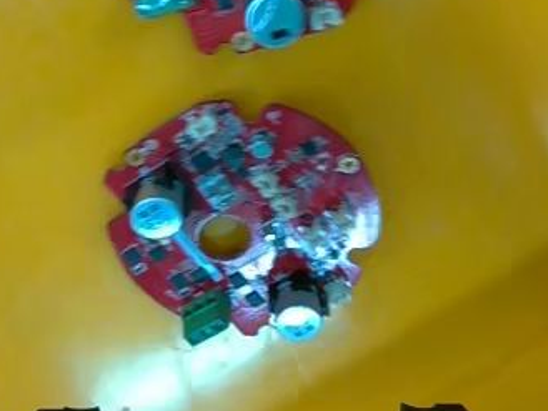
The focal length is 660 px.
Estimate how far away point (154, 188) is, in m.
0.205
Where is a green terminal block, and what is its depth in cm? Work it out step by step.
Position in the image: (204, 318)
Endpoints: (184, 327), (229, 304)
Size in the image = sqrt((229 - 184)^2 + (327 - 304)^2) = 51 px
Physical size ≈ 1.7 cm
Depth = focal length * physical size / size in the image = 660 * 1.7 / 51 = 22.0 cm
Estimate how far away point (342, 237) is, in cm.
22.9
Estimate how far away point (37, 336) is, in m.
0.236
